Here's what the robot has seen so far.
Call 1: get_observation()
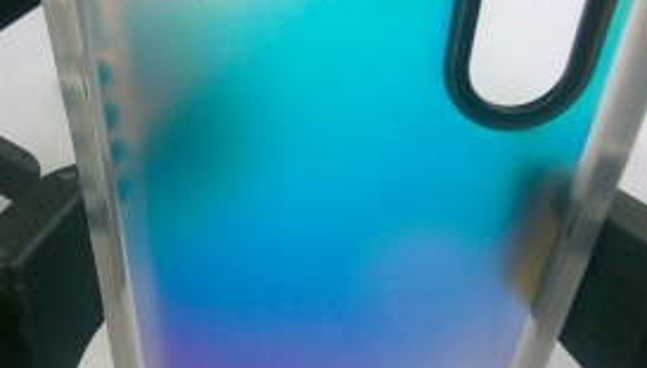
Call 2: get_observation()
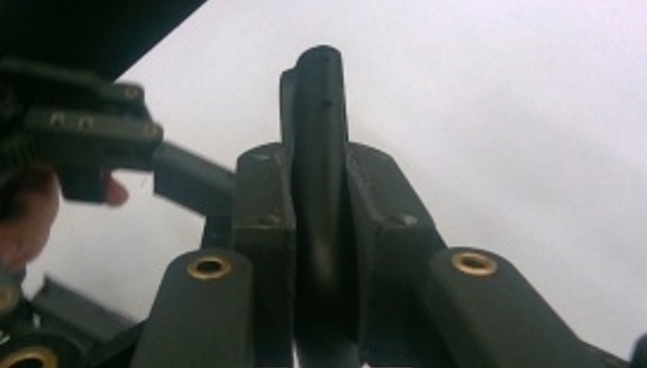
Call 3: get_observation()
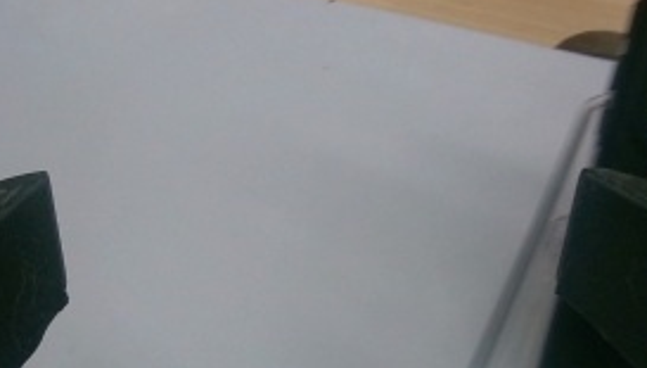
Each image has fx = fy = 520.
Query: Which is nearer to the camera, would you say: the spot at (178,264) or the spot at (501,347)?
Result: the spot at (501,347)
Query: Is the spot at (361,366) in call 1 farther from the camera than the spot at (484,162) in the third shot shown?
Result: no
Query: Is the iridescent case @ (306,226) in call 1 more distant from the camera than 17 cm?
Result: no
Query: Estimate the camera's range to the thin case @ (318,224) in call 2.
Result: ~9.3 cm
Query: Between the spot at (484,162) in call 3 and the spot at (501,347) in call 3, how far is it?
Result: ~8.6 cm
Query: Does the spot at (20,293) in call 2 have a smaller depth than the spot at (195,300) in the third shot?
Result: yes
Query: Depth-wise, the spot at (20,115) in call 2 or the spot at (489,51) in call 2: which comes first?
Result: the spot at (20,115) in call 2
